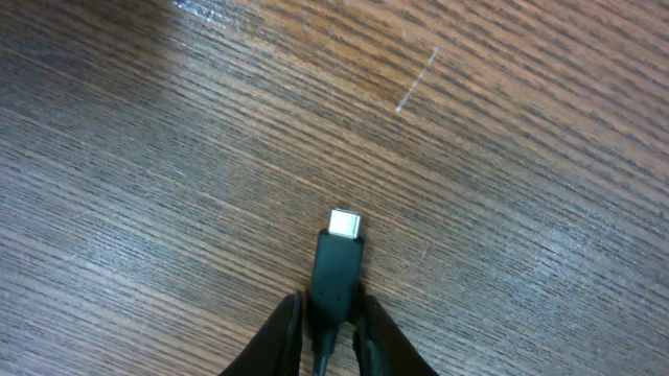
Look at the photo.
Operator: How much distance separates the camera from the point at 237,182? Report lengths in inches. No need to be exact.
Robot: 4 inches
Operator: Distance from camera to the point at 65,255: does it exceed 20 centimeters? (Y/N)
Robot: N
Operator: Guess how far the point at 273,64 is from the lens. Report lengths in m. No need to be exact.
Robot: 0.08 meters
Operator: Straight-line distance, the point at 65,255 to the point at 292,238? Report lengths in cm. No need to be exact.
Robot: 7 centimeters
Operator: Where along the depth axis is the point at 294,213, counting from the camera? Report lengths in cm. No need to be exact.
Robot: 9 centimeters
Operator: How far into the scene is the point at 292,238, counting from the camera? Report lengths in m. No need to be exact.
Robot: 0.09 meters
